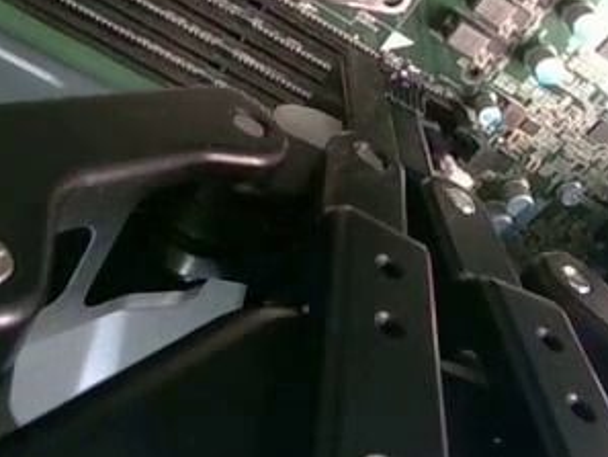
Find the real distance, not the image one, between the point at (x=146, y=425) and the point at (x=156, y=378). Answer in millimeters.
6 mm

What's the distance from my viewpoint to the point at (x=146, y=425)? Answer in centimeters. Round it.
About 7 cm.

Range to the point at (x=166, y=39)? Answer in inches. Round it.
About 8 in.

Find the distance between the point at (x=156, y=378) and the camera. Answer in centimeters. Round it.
About 8 cm from the camera.

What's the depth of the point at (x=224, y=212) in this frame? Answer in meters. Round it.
I'd estimate 0.11 m.

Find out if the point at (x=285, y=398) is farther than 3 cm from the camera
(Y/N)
Y

